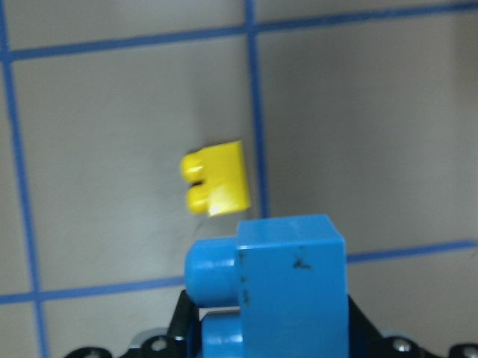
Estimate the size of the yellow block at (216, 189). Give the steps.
Actual size: about 6.5 cm
Opposite edges: (209, 146), (221, 214)
Apparent size = sqrt((221 - 209)^2 + (214 - 146)^2) = 69 px
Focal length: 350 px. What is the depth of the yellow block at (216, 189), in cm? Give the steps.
Depth = focal length * actual size / apparent size = 350 * 6.5 / 69 = 33.0 cm
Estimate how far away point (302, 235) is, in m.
0.12
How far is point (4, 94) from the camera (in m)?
0.33
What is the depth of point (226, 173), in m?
0.32
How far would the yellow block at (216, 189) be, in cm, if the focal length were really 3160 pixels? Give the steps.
Depth = focal length * actual size / apparent size = 3160 * 6.5 / 69 = 297.7 cm
